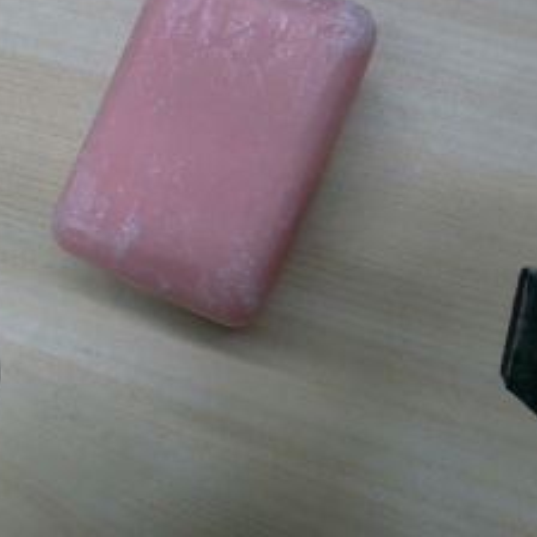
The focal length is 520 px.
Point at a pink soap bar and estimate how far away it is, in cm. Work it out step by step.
Pixel: (240, 68)
Edges: (111, 86), (317, 176)
Size in pixels = sqrt((317 - 111)^2 + (176 - 86)^2) = 225 px
Real size: about 5.1 cm
Depth = focal length * real size / size in pixels = 520 * 5.1 / 225 = 11.8 cm
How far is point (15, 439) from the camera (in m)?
0.150
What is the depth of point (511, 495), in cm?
13.0
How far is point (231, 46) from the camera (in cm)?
11.5
